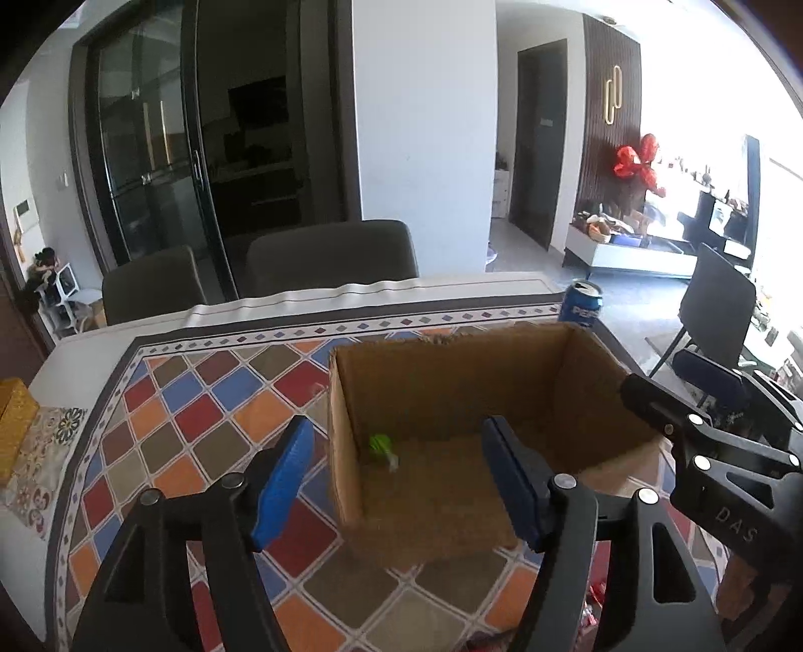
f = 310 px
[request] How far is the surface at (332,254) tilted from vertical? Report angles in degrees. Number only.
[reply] 27
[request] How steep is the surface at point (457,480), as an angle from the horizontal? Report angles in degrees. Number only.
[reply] 2
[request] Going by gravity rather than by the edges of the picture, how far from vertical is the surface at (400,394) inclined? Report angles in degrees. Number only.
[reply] 2
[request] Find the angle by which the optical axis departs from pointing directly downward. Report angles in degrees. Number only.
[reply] 53
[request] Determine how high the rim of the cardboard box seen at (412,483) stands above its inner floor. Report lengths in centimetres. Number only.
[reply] 14.1
